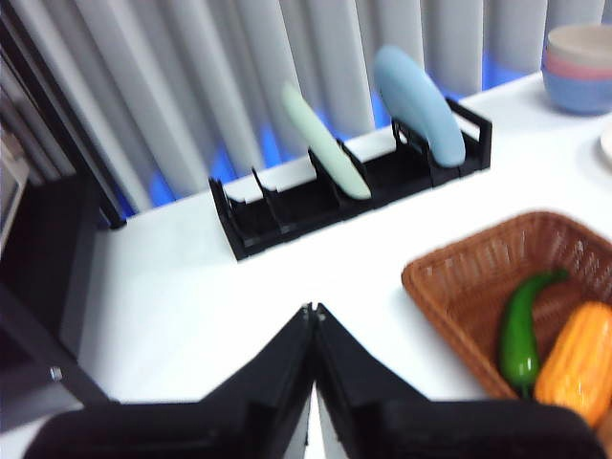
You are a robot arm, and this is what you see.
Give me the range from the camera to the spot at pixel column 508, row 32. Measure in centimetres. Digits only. 83.0
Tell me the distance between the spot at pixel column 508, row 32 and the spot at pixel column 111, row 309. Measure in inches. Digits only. 33.1
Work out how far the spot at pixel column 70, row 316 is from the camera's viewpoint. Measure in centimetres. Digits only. 43.5
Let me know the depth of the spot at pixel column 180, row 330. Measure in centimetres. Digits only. 53.3
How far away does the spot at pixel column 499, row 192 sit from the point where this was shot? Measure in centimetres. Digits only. 62.1
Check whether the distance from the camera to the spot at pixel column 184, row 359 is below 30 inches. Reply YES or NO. YES
